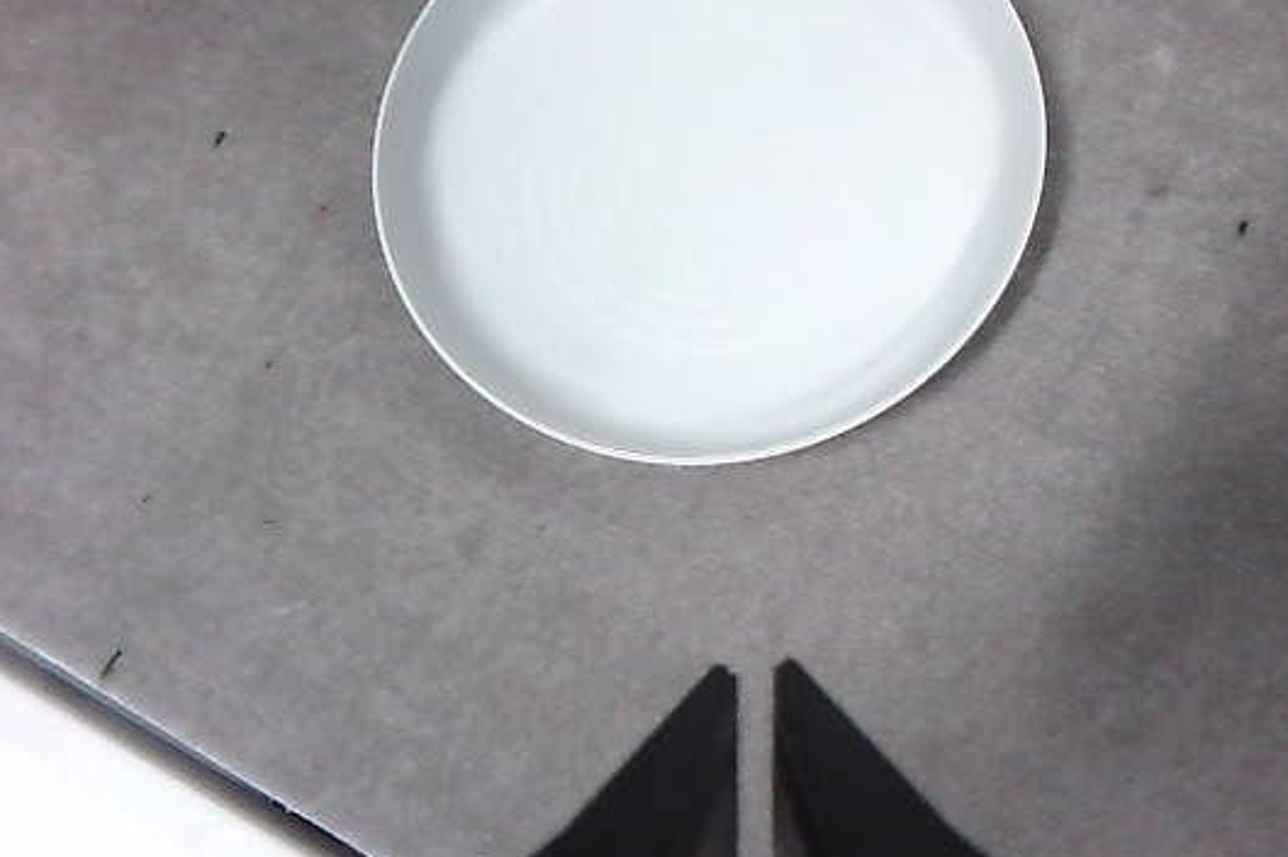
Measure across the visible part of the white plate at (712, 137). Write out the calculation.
Actual size ~ 18.6 cm
Opposite edges: (376, 160), (1043, 160)
Size in pixels = 1043 - 376 = 667 px
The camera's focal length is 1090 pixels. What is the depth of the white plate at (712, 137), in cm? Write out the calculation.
Distance from the camera = focal length * actual size / size in pixels = 1090 * 18.6 / 667 = 30.4 cm
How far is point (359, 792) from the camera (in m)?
0.29
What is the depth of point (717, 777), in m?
0.10
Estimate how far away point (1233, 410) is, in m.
0.29
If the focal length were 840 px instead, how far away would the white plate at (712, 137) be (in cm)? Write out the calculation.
Distance from the camera = focal length * actual size / size in pixels = 840 * 18.6 / 667 = 23.4 cm
